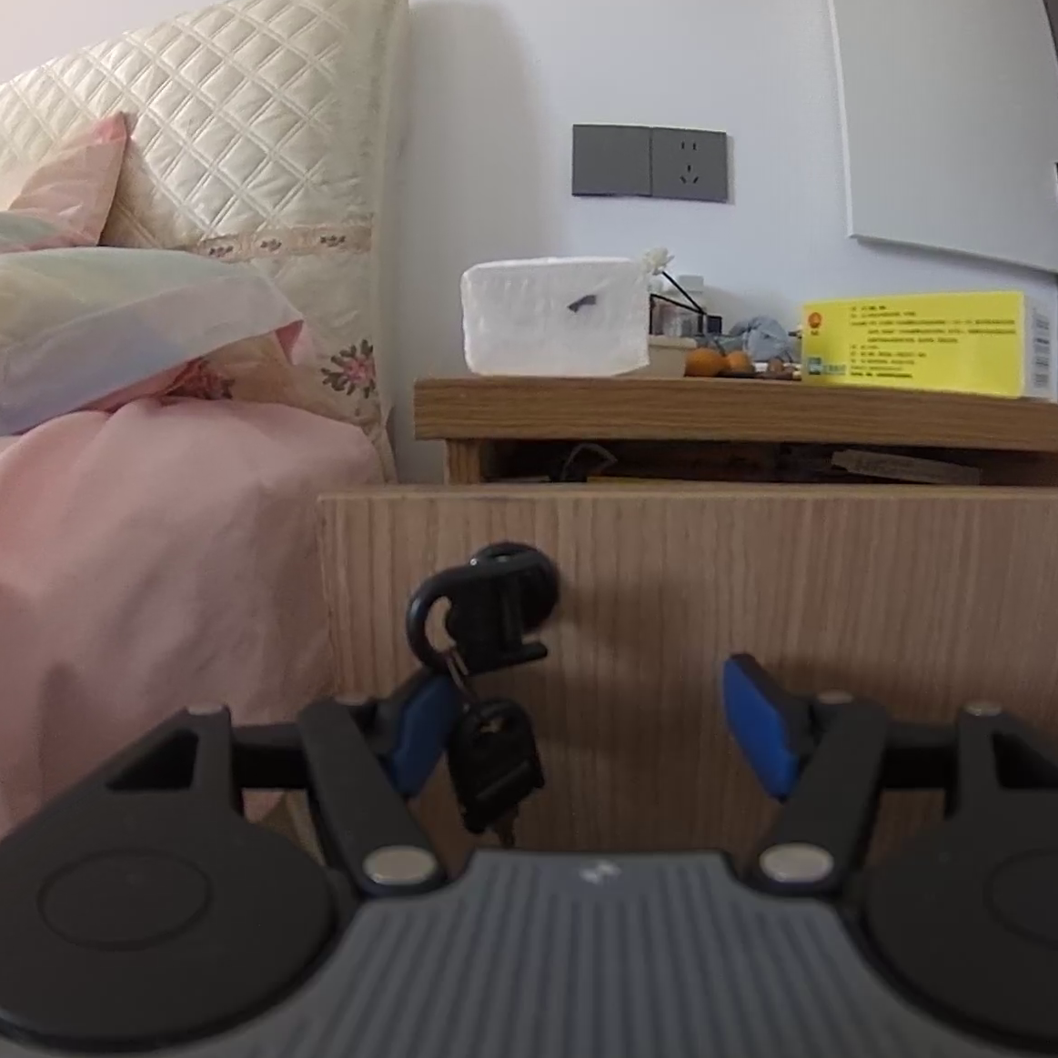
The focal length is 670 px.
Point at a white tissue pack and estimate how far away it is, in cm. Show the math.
Position in the image: (546, 317)
Opposite edges: (463, 317), (647, 317)
Apparent span = 647 − 463 = 184 px
Actual span ≈ 8.7 cm
Distance from the camera = focal length × actual span / apparent span = 670 × 8.7 / 184 = 31.7 cm
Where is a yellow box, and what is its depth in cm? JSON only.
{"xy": [981, 341], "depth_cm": 29.2}
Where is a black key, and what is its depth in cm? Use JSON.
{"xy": [496, 769], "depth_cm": 13.7}
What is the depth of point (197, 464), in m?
0.29
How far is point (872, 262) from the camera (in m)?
0.70
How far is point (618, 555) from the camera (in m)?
0.15
